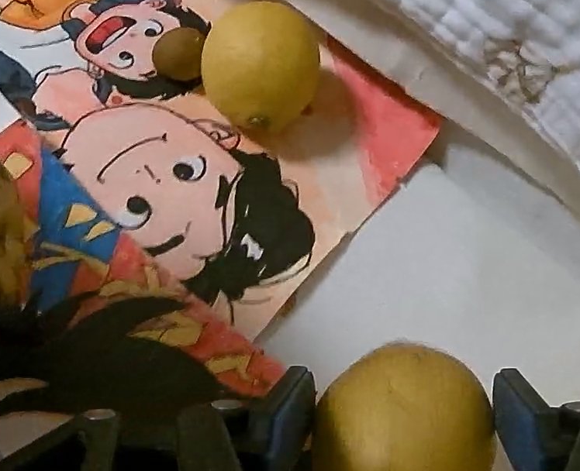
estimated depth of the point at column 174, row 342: 0.203 m
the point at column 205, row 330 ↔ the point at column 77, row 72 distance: 0.152 m
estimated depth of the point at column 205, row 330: 0.209 m
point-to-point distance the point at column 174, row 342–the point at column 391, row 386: 0.095 m
